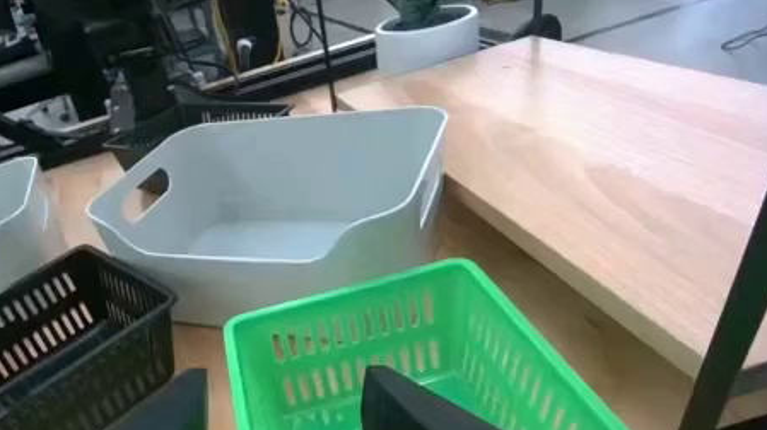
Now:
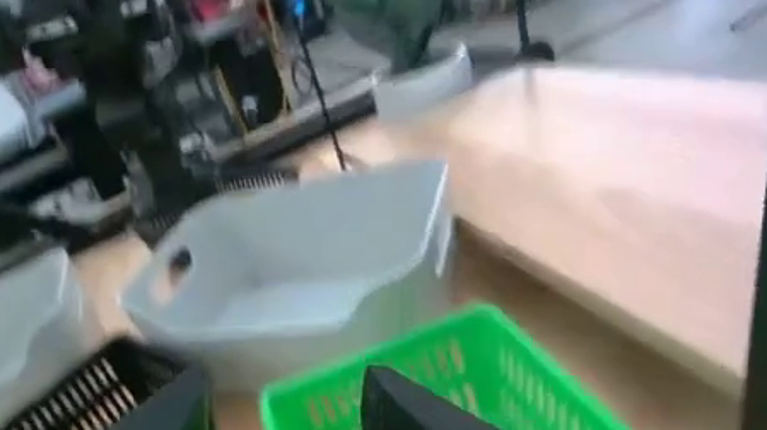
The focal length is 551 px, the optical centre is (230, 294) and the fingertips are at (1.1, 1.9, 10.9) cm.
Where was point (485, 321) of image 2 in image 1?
[463, 277]
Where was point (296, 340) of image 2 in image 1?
[268, 273]
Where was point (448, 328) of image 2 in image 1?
[423, 278]
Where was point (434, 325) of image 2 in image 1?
[410, 273]
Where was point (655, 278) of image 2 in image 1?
[637, 259]
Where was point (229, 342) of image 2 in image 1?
[199, 267]
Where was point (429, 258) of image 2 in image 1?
[415, 209]
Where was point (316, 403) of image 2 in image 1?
[282, 340]
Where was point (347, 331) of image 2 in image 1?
[321, 270]
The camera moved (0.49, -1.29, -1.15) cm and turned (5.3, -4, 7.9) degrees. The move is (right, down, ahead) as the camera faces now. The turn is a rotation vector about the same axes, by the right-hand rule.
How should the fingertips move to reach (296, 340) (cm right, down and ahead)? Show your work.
Match in image 1: (268, 273)
Lens distortion: small
With the camera's turn undone = (268, 273) rotated by (-5.3, 4, -7.9) degrees = (307, 316)
Shift in y = 316 - 340 = -24 px
Pixels from centre = 316 - 294 = 22 px
Depth = (focal length * move down - pixels from centre * move ahead) / shift = (551 * (-1.29) - 22 * (-1.15)) / (-24) = (-710.79 - (-25.3)) / (-24) = -685.49 / (-24) = 28.6 cm
Right of the camera = (x - centre x) * depth / focal length = (296 - 230) * 28.6 / 551 = 3.4 cm
Down from the camera = (y - centre y) * depth / focal length = (340 - 294) * 28.6 / 551 = 2.4 cm
Offset = (right, down, depth) - fingertips = (3.4, 2.4, 28.6) - (1.1, 1.9, 10.9) = (2.3, 0.5, 17.7) cm
Between the fingers? no
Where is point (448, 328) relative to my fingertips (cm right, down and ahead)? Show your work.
Match in image 1: (423, 278)
Lens distortion: small
With the camera's turn undone = (423, 278) rotated by (-5.3, 4, -7.9) degrees = (466, 299)
Shift in y = 299 - 328 = -29 px
Pixels from centre = 299 - 294 = 5 px
Depth = (focal length * move down - pixels from centre * move ahead) / shift = (551 * (-1.29) - 5 * (-1.15)) / (-29) = (-710.79 - (-5.75)) / (-29) = -705.04 / (-29) = 24.3 cm
Right of the camera = (x - centre x) * depth / focal length = (448 - 230) * 24.3 / 551 = 9.6 cm
Down from the camera = (y - centre y) * depth / focal length = (328 - 294) * 24.3 / 551 = 1.5 cm
Offset = (right, down, depth) - fingertips = (9.6, 1.5, 24.3) - (1.1, 1.9, 10.9) = (8.5, -0.4, 13.4) cm
Between the fingers? no
